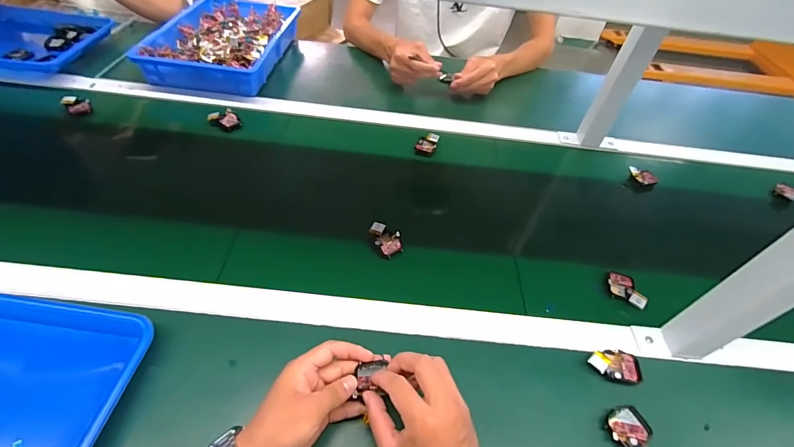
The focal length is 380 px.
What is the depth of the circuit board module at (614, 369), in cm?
45.3
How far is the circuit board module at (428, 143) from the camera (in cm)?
73.0
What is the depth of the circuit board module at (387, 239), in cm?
56.5
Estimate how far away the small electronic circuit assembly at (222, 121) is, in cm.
71.8
